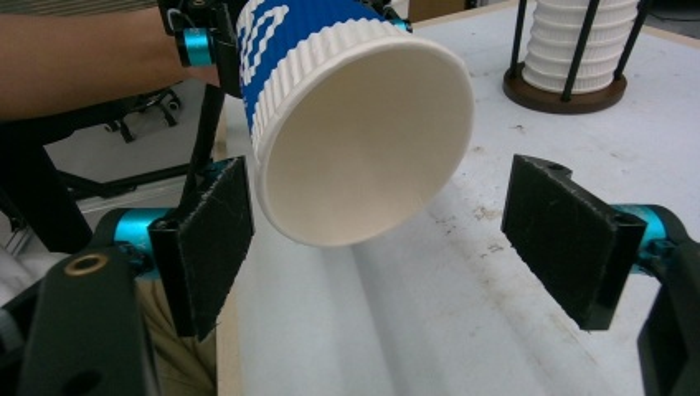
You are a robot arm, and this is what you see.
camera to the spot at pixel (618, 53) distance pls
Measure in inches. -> Roughly 12.2 inches.
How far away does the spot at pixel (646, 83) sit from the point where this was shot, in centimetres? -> The camera is 34.4 centimetres from the spot at pixel (646, 83).
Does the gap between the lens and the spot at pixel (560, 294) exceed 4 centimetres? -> Yes
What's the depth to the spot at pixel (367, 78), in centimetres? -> Maybe 9.8 centimetres.
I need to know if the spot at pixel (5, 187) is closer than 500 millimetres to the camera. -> Yes
